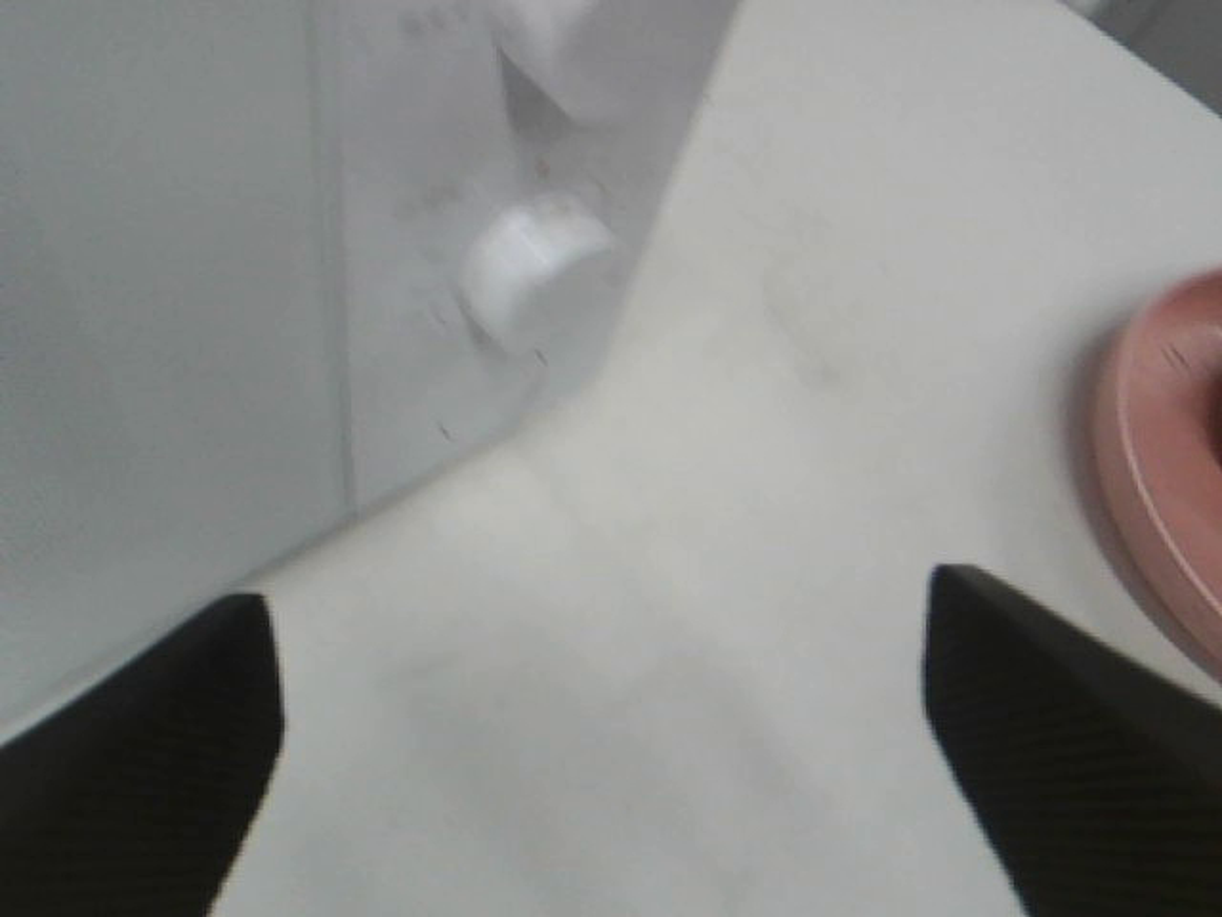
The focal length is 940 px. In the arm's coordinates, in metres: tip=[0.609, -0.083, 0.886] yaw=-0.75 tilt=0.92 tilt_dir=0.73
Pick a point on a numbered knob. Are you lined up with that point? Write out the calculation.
Numbered knob: pixel (541, 262)
Where the gripper would land if lowered vertically: (513, 840)
Offset right in the picture ~ -0.008 m, ignoring height (the point only appears right of the landing spot because of the viewpoint)
Offset up in the picture ~ 0.101 m
Picture right, in the arm's axes = (cos(yaw), sin(yaw)) = (cos(-0.75), sin(-0.75)) = (0.732, -0.682)
Picture up, in the arm's axes = (-sin(yaw), cos(yaw)) = (0.682, 0.732)
Move = offset right * picture right + offset up * picture up = -0.008 * (0.732, -0.682) + 0.101 * (0.682, 0.732) = (0.063, 0.079) m
New position = tip + move = (0.609, -0.083) + (0.063, 0.079) = (0.672, -0.004) m
Length of the move = sqrt(0.063**2 + 0.079**2) = 0.101 m
Lined up (within 0.02 m)? 0.101 >= 0.02, so no
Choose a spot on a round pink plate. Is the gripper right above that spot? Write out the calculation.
Round pink plate: pixel (1159, 392)
Where the gripper would land if lowered vertically: (513, 840)
Offset right in the picture ~ 0.251 m
Offset up in the picture ~ 0.175 m
Picture right, in the arm's axes = (cos(yaw), sin(yaw)) = (cos(-0.75), sin(-0.75)) = (0.732, -0.682)
Picture up, in the arm's axes = (-sin(yaw), cos(yaw)) = (0.682, 0.732)
Move = offset right * picture right + offset up * picture up = 0.251 * (0.732, -0.682) + 0.175 * (0.682, 0.732) = (0.303, -0.043) m
New position = tip + move = (0.609, -0.083) + (0.303, -0.043) = (0.912, -0.126) m
Length of the move = sqrt(0.303**2 + (-0.043)**2) = 0.306 m
Lined up (within 0.02 m)? 0.306 >= 0.02, so no
